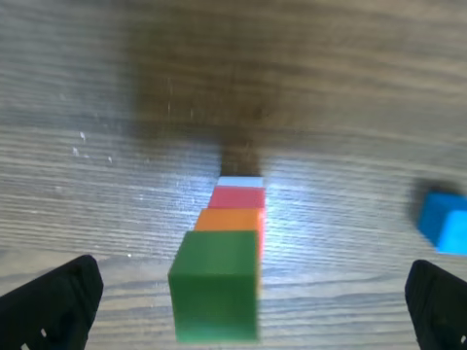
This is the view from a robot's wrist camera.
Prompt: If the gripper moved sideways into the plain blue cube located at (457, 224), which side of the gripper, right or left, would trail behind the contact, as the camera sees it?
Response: left

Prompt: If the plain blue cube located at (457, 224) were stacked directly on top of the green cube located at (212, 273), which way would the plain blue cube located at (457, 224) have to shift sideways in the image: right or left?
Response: left

